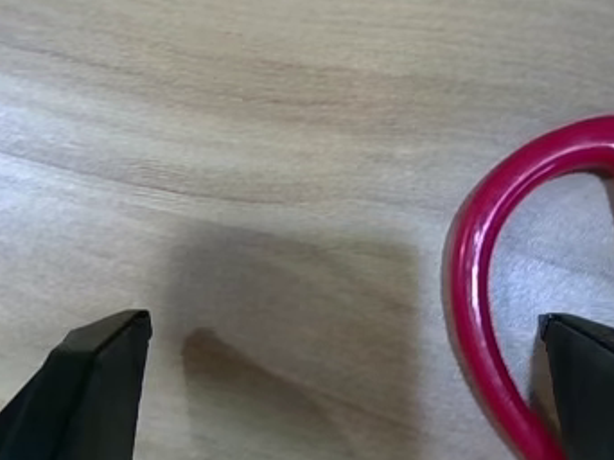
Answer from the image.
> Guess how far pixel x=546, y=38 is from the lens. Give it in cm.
13 cm.
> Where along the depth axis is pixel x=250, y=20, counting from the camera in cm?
14 cm.
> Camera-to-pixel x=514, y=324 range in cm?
12 cm.
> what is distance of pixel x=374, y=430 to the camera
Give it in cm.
12 cm.
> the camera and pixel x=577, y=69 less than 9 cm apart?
No.
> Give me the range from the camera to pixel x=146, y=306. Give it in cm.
13 cm.
